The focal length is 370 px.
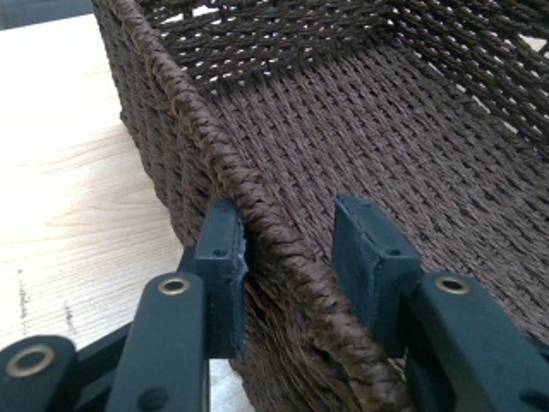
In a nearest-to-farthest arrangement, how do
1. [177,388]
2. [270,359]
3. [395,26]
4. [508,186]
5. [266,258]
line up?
1. [177,388]
2. [266,258]
3. [270,359]
4. [508,186]
5. [395,26]

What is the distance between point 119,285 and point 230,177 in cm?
13.0

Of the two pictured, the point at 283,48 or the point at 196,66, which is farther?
the point at 283,48

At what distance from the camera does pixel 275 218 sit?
0.09 m

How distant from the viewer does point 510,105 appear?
278mm

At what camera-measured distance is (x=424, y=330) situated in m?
0.07

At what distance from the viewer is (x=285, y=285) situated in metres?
0.09

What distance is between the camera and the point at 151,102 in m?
0.18

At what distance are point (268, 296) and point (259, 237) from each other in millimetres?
16

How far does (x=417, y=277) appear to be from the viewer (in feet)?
0.26

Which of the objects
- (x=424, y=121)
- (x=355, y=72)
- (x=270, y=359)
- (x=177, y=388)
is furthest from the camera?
(x=355, y=72)

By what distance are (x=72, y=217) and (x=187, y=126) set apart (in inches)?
5.37

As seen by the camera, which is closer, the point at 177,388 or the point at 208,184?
the point at 177,388

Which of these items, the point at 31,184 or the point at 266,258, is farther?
the point at 31,184

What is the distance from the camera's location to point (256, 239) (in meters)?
0.09

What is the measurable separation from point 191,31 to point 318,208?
0.14 metres

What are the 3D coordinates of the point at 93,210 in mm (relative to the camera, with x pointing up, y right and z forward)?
(-3, -111, 222)

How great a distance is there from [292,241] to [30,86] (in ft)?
0.98

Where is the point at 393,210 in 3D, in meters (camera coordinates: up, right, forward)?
(-0.003, 0.072, 0.232)

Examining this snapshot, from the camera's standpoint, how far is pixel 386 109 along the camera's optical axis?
283 mm

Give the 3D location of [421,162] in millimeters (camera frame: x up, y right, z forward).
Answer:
(29, 98, 257)

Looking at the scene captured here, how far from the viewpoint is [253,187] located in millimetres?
95
